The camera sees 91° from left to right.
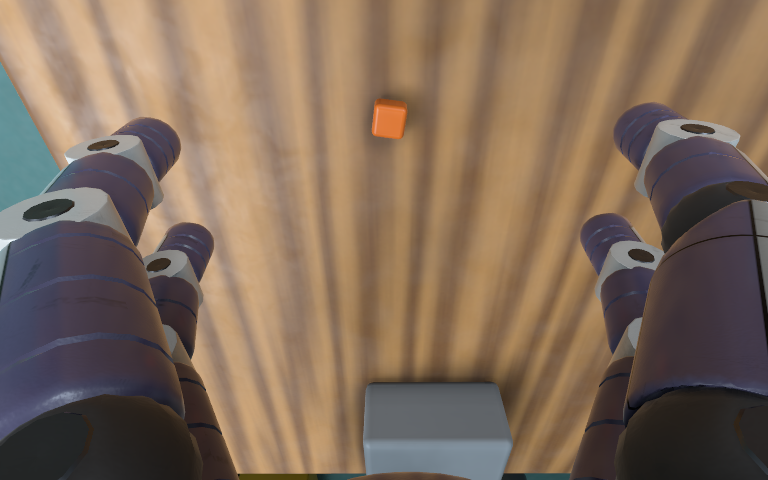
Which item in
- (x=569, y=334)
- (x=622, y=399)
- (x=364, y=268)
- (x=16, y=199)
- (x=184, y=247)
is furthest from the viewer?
(x=16, y=199)

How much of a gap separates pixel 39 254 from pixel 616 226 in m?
0.226

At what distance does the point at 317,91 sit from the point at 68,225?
9.42 inches

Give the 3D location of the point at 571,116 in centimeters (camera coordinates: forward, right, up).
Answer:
(31.3, 15.5, 10.2)

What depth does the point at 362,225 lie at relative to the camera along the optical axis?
376 millimetres

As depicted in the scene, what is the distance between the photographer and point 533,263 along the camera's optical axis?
40.1cm

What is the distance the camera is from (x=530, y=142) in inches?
12.83

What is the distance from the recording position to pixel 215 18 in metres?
0.275

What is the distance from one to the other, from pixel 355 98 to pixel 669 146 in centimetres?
22.6

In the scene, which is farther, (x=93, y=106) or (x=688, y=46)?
(x=93, y=106)

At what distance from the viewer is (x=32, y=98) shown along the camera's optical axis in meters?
0.308

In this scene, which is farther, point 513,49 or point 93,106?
point 93,106

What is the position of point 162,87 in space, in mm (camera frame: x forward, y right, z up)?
(302, -177, 122)

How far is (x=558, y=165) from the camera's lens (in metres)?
0.338

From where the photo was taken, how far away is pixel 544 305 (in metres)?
0.436

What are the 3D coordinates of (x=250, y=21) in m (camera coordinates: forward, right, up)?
(0.276, -0.097, 0.159)

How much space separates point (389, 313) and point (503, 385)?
0.211 m

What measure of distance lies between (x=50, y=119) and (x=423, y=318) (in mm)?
402

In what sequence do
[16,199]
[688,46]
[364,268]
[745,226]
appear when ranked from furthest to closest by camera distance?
[16,199]
[364,268]
[688,46]
[745,226]

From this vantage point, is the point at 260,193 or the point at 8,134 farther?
the point at 8,134

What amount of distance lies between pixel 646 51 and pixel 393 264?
0.911 feet

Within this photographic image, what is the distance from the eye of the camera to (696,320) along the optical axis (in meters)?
0.067

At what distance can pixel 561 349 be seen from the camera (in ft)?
1.575
